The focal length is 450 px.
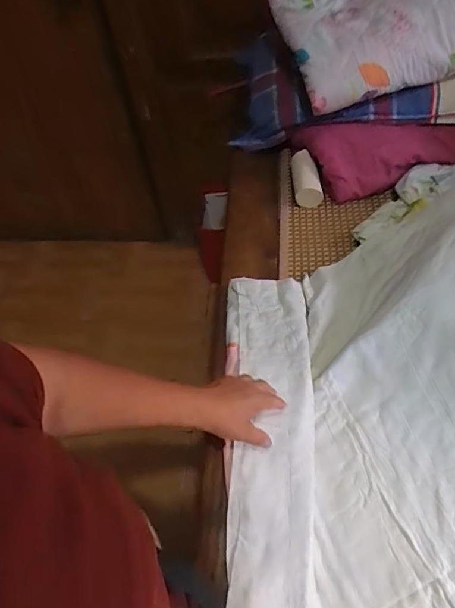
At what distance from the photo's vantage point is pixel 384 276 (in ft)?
2.571

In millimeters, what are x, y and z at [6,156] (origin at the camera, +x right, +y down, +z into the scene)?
(-788, -526, 1619)

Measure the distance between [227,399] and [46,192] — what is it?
1.479 meters

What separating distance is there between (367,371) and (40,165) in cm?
143.4

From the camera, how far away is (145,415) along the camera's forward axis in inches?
18.05

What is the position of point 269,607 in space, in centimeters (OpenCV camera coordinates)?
(5.0, 35.8, 53.8)

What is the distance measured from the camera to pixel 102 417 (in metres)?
0.423

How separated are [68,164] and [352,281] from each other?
1237 mm

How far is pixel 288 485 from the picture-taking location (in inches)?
24.61

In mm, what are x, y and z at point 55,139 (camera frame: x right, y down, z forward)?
(-597, -572, 1568)

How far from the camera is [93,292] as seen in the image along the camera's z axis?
170.0 cm

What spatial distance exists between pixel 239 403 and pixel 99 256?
51.33 inches

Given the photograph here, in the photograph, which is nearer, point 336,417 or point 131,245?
point 336,417

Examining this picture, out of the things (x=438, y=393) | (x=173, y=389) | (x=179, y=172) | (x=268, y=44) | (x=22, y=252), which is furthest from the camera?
(x=22, y=252)

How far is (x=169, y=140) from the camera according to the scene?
1.489 metres

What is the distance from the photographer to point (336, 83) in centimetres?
89.0

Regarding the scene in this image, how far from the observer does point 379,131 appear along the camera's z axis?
3.086ft

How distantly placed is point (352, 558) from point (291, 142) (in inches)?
32.22

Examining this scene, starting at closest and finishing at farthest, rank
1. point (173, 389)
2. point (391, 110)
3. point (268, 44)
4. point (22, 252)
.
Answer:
point (173, 389) → point (391, 110) → point (268, 44) → point (22, 252)

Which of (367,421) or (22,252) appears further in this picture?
(22,252)

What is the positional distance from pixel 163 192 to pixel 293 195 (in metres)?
0.837

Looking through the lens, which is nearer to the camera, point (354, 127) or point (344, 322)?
point (344, 322)

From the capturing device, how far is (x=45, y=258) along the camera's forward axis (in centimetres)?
174.4
